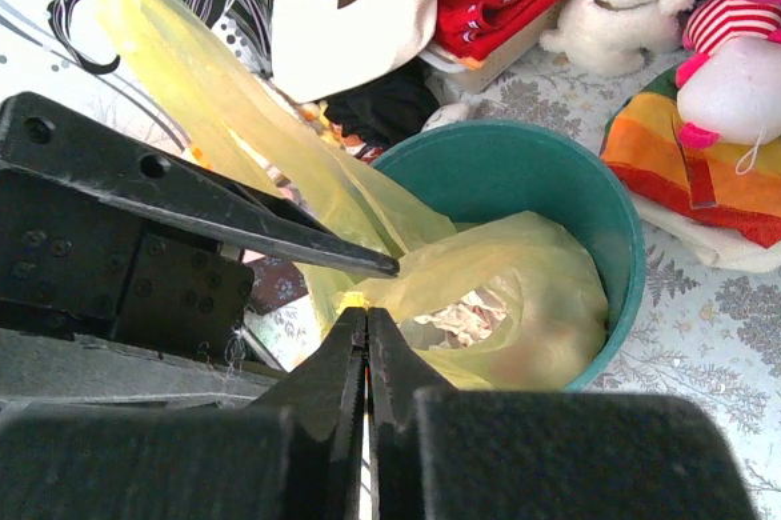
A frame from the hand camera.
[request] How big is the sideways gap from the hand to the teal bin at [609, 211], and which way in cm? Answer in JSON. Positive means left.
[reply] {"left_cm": -18.3}
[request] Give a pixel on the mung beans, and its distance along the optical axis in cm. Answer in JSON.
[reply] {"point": null, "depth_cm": null}
